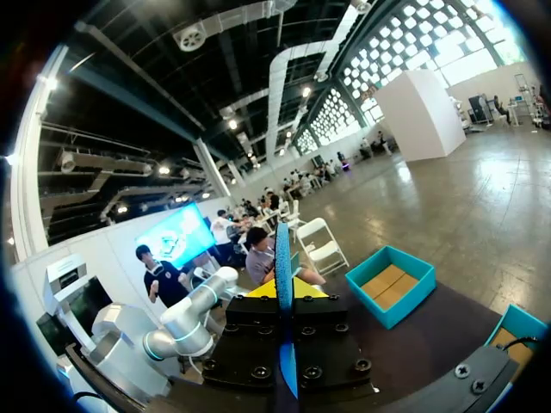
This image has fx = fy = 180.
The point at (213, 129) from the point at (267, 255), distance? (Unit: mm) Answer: They're about 6266 mm apart.
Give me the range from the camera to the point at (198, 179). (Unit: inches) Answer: 284.1 in.
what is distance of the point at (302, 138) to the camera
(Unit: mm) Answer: Close to 8179 mm.
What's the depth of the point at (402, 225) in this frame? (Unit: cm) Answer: 252.0 cm from the camera.
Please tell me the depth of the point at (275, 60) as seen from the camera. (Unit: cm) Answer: Roughly 398.9 cm.
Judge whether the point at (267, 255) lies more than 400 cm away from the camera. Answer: no
